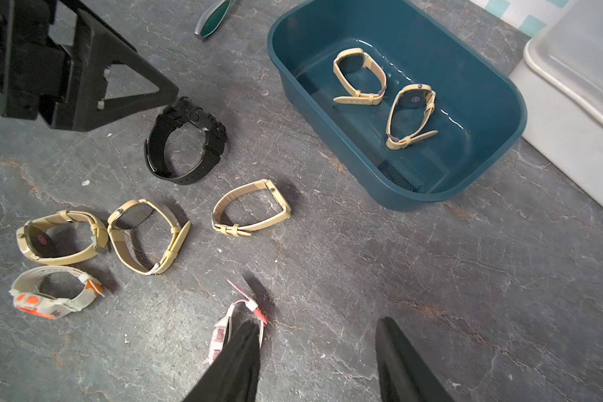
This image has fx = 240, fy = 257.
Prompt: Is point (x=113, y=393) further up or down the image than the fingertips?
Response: Down.

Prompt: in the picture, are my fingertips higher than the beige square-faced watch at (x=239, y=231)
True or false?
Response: False.

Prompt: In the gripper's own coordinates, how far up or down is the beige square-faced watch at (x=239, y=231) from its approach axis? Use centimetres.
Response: 3.5 centimetres down.

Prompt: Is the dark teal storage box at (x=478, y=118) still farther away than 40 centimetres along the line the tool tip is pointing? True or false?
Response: False.

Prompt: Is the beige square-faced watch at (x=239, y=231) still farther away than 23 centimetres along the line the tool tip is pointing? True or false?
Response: False.

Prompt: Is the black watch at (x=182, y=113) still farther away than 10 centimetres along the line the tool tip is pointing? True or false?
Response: True.

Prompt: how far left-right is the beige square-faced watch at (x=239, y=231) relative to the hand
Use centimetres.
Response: 7.5 centimetres left.

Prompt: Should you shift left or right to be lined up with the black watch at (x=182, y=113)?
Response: Left.

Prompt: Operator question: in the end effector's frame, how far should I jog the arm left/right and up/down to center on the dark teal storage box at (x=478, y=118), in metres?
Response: 0.174 metres right; 0.050 metres up.

